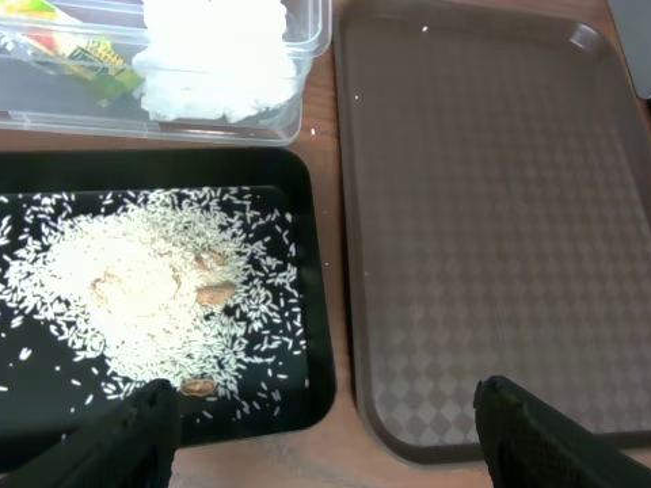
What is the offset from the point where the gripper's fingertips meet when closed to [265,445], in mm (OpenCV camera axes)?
(-37, 93, 182)

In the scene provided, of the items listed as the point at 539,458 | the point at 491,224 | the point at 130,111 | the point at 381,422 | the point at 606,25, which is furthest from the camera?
the point at 606,25

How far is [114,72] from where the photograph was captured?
0.279m

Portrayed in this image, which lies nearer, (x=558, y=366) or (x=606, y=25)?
(x=558, y=366)

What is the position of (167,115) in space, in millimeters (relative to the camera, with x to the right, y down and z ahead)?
(-118, -96, 327)

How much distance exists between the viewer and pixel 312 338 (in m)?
0.304

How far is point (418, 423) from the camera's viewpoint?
298mm

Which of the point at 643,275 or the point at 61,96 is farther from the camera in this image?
the point at 643,275

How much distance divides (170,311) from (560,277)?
30.2 centimetres

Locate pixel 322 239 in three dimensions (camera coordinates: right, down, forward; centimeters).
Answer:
(-0.3, -0.4, 33.2)

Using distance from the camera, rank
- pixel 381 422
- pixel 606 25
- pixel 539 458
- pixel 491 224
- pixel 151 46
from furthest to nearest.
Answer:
pixel 606 25, pixel 491 224, pixel 381 422, pixel 151 46, pixel 539 458

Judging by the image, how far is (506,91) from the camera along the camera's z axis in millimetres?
417

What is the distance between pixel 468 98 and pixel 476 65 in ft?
0.139

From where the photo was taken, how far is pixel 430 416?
30.1 centimetres

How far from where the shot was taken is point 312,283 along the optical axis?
31.2 centimetres

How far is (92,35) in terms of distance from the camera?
247mm

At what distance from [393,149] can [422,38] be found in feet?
0.436

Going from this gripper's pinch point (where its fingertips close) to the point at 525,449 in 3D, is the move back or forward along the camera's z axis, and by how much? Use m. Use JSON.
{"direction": "back", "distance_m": 0.018}

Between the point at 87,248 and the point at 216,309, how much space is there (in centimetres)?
9.6

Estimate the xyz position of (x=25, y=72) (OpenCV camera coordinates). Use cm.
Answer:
(-19.3, -11.0, 27.9)

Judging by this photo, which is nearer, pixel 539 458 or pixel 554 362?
pixel 539 458

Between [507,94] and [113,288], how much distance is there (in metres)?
0.378

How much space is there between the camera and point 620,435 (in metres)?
0.319

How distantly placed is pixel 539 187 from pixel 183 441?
342 millimetres

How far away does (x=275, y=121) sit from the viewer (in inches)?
13.23

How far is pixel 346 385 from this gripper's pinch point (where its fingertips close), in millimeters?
213

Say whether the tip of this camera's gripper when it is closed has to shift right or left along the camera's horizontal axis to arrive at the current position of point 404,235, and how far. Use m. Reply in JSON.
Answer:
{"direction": "right", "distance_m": 0.063}
